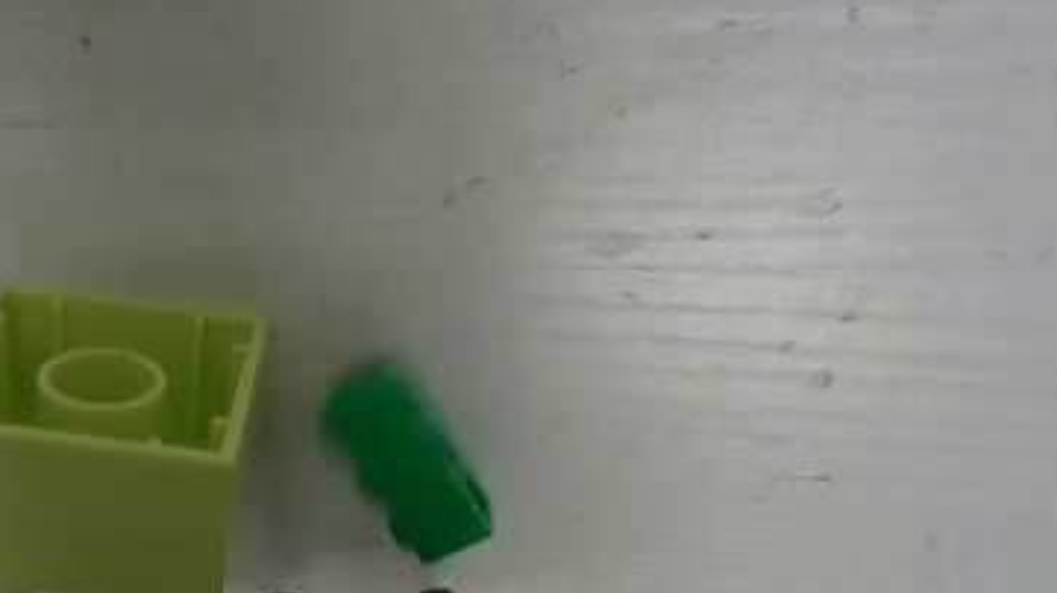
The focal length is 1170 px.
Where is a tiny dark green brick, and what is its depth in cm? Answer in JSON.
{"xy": [403, 462], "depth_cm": 14.2}
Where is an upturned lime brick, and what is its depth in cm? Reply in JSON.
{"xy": [80, 444], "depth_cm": 10.9}
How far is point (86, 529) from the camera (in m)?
0.11
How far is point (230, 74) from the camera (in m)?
0.12
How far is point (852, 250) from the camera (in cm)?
13.0
